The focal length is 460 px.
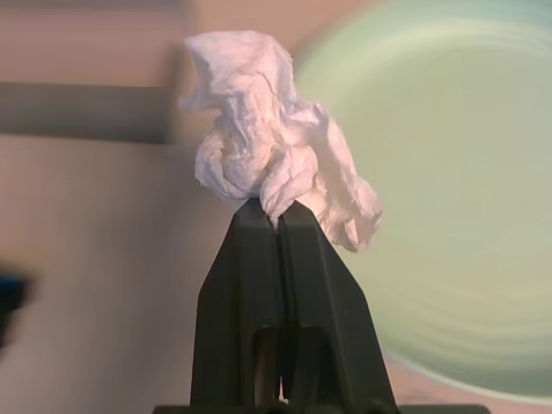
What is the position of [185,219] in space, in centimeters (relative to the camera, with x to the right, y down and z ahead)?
(-4.8, 0.6, 23.7)

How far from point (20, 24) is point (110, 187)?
144 millimetres

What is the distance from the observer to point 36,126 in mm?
255

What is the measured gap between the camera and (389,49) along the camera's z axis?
25.0 centimetres

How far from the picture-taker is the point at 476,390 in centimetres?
17.7

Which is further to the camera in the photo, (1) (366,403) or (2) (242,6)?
(2) (242,6)

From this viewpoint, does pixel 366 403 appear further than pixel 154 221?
No

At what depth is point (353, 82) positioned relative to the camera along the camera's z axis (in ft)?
0.81

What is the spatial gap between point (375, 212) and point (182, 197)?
136 millimetres

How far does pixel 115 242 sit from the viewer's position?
23.5 cm

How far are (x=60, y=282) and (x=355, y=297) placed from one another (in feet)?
0.62

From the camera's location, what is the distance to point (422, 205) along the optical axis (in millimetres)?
228

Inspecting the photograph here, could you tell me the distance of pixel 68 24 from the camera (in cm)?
28.2

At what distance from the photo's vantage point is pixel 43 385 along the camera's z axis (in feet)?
0.70

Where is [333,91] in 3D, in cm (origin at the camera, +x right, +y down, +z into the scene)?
(3.0, -6.1, 24.3)

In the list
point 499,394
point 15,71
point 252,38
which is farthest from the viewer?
point 15,71

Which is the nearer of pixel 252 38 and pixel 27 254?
pixel 252 38

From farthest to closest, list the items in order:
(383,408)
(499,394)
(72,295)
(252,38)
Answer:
(72,295) → (499,394) → (252,38) → (383,408)

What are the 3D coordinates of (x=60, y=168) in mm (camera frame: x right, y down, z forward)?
(-124, -22, 251)

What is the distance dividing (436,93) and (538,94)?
0.160 ft

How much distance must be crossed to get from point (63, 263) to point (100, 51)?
0.445 feet

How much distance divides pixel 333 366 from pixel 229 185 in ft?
0.19

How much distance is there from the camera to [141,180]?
245 mm
